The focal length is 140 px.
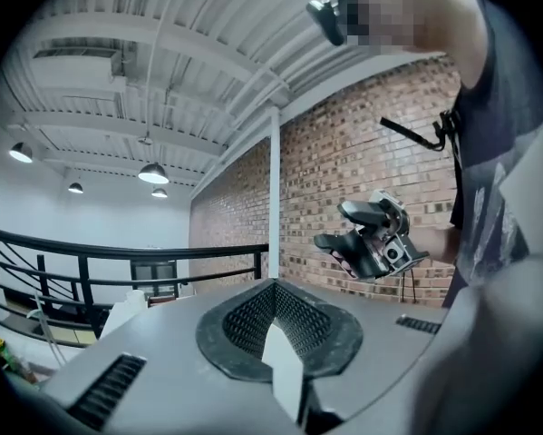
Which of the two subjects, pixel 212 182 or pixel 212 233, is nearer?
pixel 212 233

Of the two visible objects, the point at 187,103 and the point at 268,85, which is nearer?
the point at 268,85

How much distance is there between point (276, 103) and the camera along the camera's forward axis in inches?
55.55

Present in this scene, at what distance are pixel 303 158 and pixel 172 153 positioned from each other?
3.30 metres

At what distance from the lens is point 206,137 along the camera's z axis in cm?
237.4

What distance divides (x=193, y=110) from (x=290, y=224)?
226.9 centimetres

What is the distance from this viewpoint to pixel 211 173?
9.871ft

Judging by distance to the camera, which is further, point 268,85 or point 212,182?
point 212,182

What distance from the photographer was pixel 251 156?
6.222ft

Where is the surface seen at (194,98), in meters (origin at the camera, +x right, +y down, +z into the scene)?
(-0.992, -1.526, 1.273)

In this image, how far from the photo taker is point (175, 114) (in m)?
1.65

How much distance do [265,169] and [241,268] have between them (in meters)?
1.39

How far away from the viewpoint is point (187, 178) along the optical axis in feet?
12.52

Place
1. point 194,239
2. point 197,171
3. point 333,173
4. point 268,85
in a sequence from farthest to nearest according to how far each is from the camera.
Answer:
point 194,239
point 197,171
point 268,85
point 333,173

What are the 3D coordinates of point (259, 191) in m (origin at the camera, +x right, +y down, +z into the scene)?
(-0.146, -0.328, 1.675)

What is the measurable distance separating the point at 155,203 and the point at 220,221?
3443mm

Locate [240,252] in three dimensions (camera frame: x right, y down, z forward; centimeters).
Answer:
(-27.0, 30.4, 116.9)

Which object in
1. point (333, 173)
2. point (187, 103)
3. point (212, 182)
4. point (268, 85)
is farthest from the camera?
point (212, 182)

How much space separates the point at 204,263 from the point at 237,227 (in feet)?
6.53

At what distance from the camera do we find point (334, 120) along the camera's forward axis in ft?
3.12

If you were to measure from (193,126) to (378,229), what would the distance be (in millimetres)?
2944

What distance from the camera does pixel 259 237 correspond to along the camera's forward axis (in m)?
1.61

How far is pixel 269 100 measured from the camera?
1.38 m
